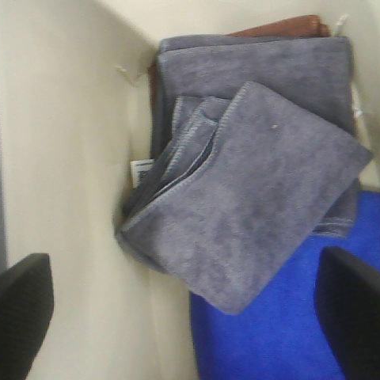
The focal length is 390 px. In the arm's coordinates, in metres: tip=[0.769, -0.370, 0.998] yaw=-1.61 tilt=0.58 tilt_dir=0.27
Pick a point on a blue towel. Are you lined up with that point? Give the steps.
Blue towel: pixel (299, 324)
Spot straight below the gripper: (226, 260)
Offset right in the picture: about 0.058 m
Offset up in the picture: about -0.050 m
Picture right, in the arm's axes = (cos(yaw), sin(yaw)) = (cos(-1.61), sin(-1.61)) = (-0.039, -0.999)
Picture up, in the arm's axes = (-sin(yaw), cos(yaw)) = (0.999, -0.039)
Move = offset right * picture right + offset up * picture up = 0.058 * (-0.039, -0.999) + (-0.050) * (0.999, -0.039) = (-0.052, -0.056) m
Goal = tip + move = (0.769, -0.370) + (-0.052, -0.056) = (0.717, -0.426) m
Distance to move = sqrt((-0.052)^2 + (-0.056)^2) = 0.076 m
Lined up (within 0.02 m)? 0.076 >= 0.02, so no
